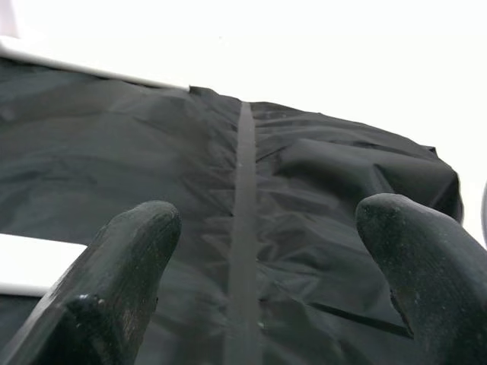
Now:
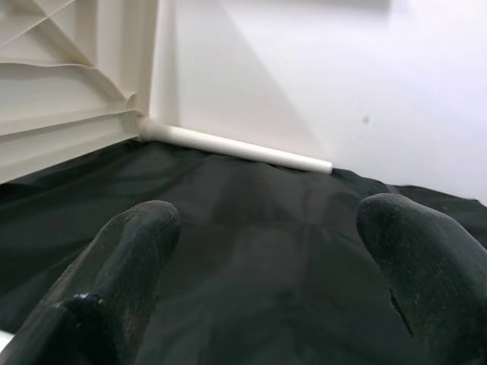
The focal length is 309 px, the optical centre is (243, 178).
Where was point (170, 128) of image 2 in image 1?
[8, 42]
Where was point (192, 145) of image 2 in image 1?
[37, 61]
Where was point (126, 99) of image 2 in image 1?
out of view
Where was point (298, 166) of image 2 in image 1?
[156, 83]
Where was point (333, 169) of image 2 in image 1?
[191, 88]
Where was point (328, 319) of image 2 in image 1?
[64, 167]
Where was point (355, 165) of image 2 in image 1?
[213, 83]
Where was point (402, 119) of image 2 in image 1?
[252, 35]
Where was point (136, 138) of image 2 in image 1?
out of view
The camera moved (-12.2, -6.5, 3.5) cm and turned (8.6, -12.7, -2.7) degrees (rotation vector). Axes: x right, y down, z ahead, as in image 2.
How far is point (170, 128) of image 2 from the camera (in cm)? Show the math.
In image 1: (8, 42)
Lens distortion: small
Without the rotation = (8, 42) rotated by (-8.6, 12.7, 2.7) degrees = (114, 99)
Shift in x = 114 − 170 = -56 px
Pixels from centre = 114 − 243 = -129 px
Depth = (focal length × move right − pixels from centre × move ahead) / shift = (309 × (-12.2) − (-129) × 3.5) / (-56) = (-3769.8 − (-451.5)) / (-56) = -3318.3 / (-56) = 59.3 cm
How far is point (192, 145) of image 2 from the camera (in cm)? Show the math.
In image 1: (37, 61)
Lens distortion: small
Without the rotation = (37, 61) rotated by (-8.6, 12.7, 2.7) degrees = (134, 114)
Shift in x = 134 − 192 = -58 px
Pixels from centre = 134 − 243 = -109 px
Depth = (focal length × move right − pixels from centre × move ahead) / shift = (309 × (-12.2) − (-109) × 3.5) / (-58) = (-3769.8 − (-381.5)) / (-58) = -3388.3 / (-58) = 58.4 cm
